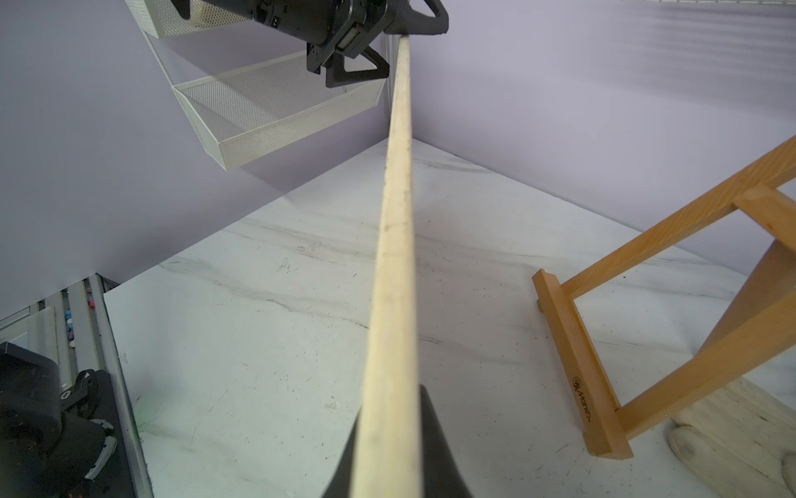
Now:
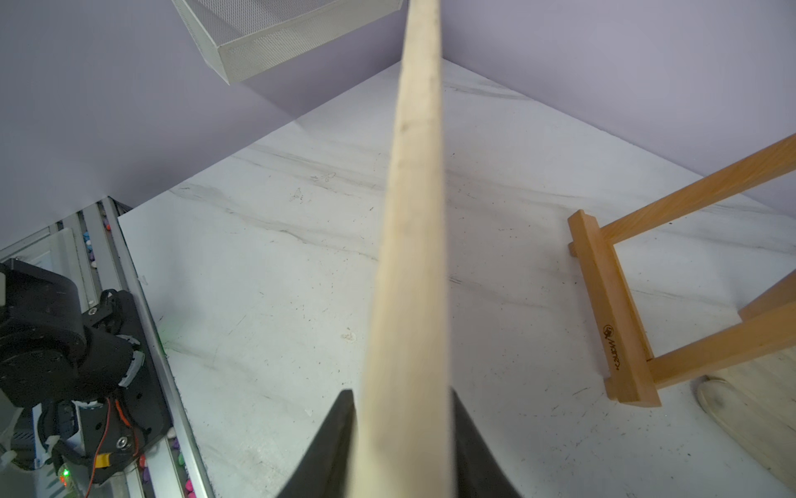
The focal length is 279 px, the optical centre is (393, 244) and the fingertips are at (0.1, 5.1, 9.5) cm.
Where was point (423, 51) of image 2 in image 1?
[399, 171]
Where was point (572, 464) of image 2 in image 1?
out of view
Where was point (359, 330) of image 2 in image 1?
[343, 399]
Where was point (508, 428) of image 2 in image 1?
[495, 493]
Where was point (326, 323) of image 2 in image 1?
[309, 393]
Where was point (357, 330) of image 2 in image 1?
[341, 398]
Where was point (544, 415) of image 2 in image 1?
[529, 476]
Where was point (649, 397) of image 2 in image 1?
[620, 448]
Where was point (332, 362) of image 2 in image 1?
[316, 435]
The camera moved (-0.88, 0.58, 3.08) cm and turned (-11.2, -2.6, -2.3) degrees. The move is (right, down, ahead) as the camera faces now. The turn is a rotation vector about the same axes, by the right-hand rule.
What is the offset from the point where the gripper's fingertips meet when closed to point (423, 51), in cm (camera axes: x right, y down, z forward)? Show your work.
Match in image 1: (399, 171)
Lens distortion: small, but non-square pixels can throw off triangulation
Depth ≈ 14.8 cm
Right of the camera ≈ 1.6 cm
Down from the camera ≈ -9.5 cm
From the fingertips = (right, down, depth) - fingertips = (1.6, -9.5, 14.8) - (0.1, 5.1, 9.5) = (1.5, -14.6, 5.3) cm
Between the fingers? no
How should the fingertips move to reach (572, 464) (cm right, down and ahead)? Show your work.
Match in image 1: out of view, so can't triangulate
Depth ≈ 25.5 cm
Right of the camera ≈ 16.4 cm
Down from the camera ≈ 18.8 cm
From the fingertips = (right, down, depth) - fingertips = (16.4, 18.8, 25.5) - (0.1, 5.1, 9.5) = (16.3, 13.7, 16.0) cm
Between the fingers? no
